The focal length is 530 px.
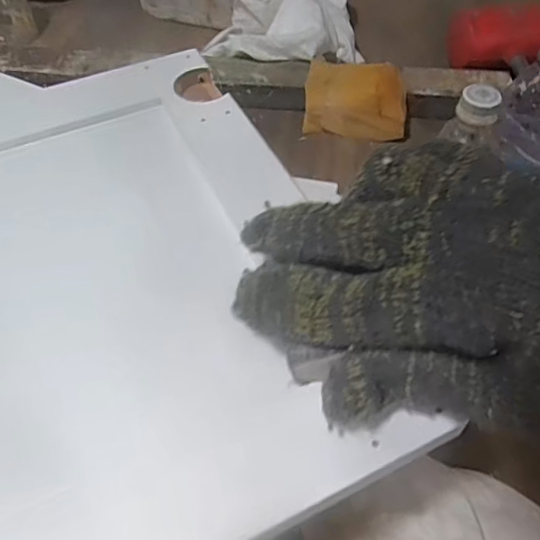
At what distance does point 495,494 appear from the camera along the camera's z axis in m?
0.377

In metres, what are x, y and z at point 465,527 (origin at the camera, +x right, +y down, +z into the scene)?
(0.124, 0.162, 0.339)

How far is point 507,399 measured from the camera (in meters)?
0.154

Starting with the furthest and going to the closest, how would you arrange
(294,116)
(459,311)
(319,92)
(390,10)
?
(390,10) > (294,116) > (319,92) > (459,311)

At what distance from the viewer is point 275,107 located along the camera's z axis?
669mm

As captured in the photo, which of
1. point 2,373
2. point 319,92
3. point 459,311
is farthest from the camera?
point 319,92

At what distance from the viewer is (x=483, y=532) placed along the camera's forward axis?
0.350 m

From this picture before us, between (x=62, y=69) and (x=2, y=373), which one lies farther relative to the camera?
(x=62, y=69)

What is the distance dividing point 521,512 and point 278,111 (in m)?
0.502

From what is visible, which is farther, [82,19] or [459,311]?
[82,19]

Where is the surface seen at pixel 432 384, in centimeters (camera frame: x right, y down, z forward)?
(5.1, 3.6, 16.6)

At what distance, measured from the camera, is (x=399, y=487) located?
371 mm

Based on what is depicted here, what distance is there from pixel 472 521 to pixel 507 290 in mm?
266

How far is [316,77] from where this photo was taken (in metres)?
0.587

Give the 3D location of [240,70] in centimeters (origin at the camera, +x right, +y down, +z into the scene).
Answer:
(-3.7, -25.4, 67.0)

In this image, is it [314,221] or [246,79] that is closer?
[314,221]

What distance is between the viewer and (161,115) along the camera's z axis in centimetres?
30.5

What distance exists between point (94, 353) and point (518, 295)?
0.297 meters

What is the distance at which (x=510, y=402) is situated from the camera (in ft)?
0.505

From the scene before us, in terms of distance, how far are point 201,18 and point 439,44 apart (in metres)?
0.351

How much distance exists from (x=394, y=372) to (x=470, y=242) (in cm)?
4.9

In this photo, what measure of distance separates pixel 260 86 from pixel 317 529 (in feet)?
1.624

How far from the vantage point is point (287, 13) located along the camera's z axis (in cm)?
68.4
